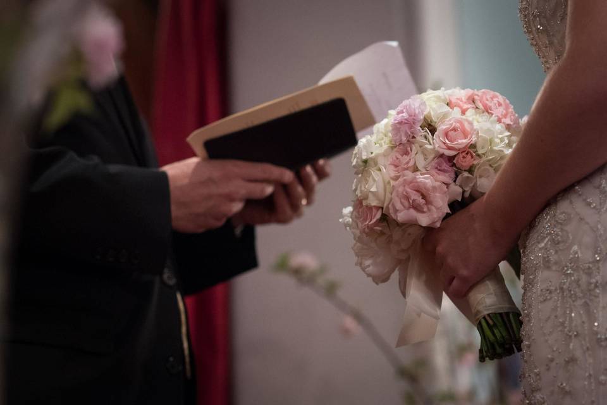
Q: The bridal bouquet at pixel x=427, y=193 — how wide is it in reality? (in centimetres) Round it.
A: approximately 20 centimetres
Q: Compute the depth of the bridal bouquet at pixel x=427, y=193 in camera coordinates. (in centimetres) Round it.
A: approximately 127 centimetres
